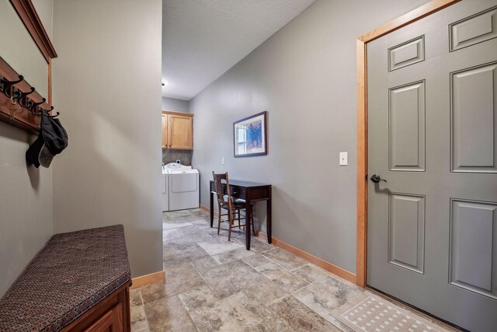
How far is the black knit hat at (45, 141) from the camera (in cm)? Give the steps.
Endpoints: (57, 117), (36, 167)
Real span ~ 30.5 cm
Span in the image = sqrt((57 - 36)**2 + (167 - 117)**2) = 54 px
Focal length ~ 210 px
Depth = focal length * real span / span in the image = 210 * 30.5 / 54 = 118.6 cm
